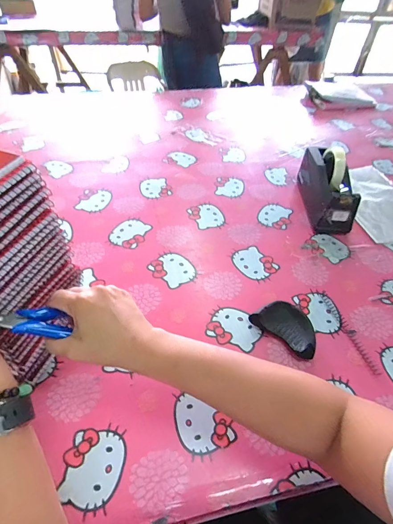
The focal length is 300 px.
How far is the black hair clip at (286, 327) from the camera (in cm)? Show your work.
Edges: (250, 314), (312, 359)
True span ≈ 12.2 cm
Span in the image = √((312 - 250)² + (359 - 314)²) = 77 px
Depth = focal length · true span / span in the image = 300 · 12.2 / 77 = 47.5 cm
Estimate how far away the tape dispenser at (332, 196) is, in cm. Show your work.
Edges: (314, 146), (343, 235)
True span ≈ 20.3 cm
Span in the image = √((343 - 314)² + (235 - 146)²) = 94 px
Depth = focal length · true span / span in the image = 300 · 20.3 / 94 = 64.8 cm
